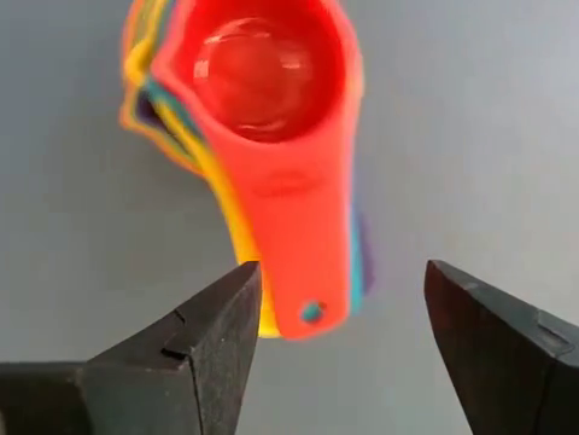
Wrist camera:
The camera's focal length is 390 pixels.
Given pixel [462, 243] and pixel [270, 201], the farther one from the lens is pixel [462, 243].
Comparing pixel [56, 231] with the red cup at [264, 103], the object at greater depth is pixel [56, 231].
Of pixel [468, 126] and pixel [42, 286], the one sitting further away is pixel [468, 126].
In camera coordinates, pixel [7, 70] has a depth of 17 centimetres.
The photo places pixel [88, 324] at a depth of 18 centimetres.
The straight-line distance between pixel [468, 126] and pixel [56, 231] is 21 centimetres.
